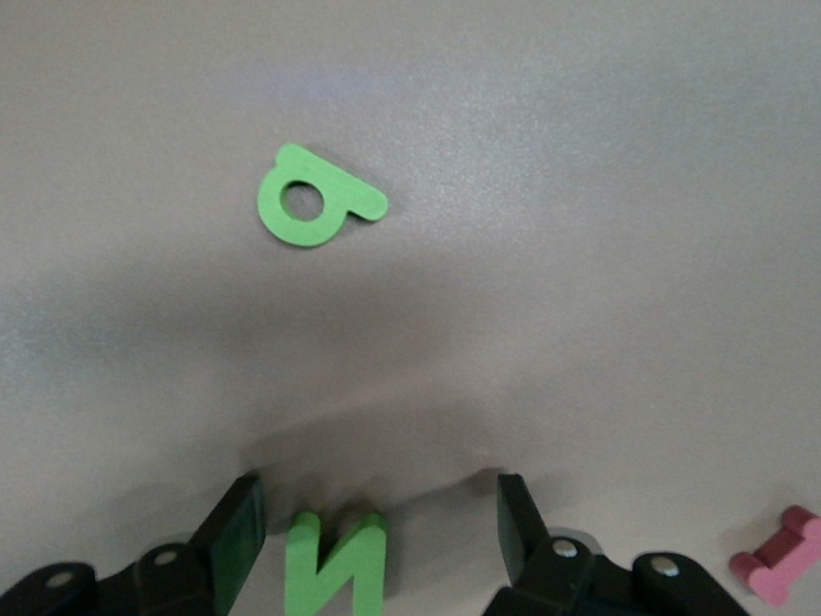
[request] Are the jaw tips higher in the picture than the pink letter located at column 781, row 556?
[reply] yes
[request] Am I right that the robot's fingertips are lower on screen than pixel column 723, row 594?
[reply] no
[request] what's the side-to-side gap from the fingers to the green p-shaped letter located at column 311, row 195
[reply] 1.8 centimeters to the left
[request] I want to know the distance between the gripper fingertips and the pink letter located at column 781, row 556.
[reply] 13.1 centimeters
